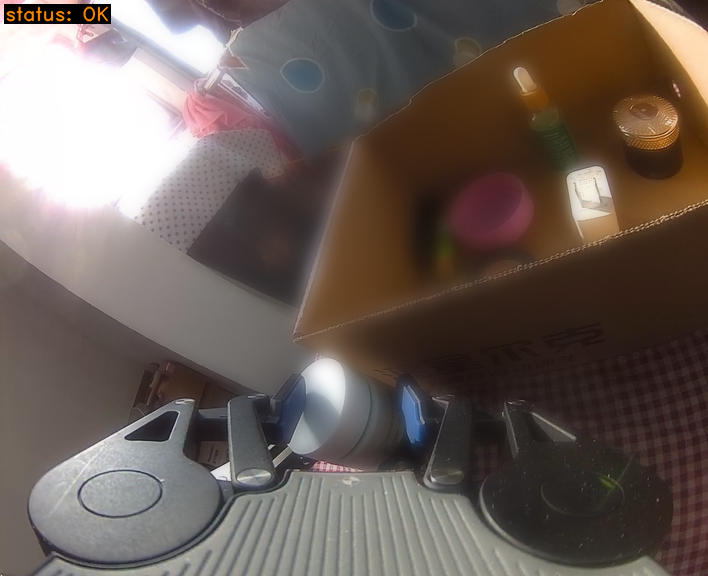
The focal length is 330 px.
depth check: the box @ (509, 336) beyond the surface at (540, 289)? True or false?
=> True
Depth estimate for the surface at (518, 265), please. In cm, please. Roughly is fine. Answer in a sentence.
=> I'd say 20 cm.
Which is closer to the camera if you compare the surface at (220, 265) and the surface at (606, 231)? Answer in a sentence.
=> The surface at (606, 231) sits closer.
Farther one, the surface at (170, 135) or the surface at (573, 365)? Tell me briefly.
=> The surface at (170, 135), by depth.
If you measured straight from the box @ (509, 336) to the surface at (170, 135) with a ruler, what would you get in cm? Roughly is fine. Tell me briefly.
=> Somewhere around 202 cm.
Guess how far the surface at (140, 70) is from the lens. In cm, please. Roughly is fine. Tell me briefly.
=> Roughly 132 cm from the viewpoint.
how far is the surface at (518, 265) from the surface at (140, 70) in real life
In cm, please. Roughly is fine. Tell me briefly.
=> About 224 cm, straight-line.
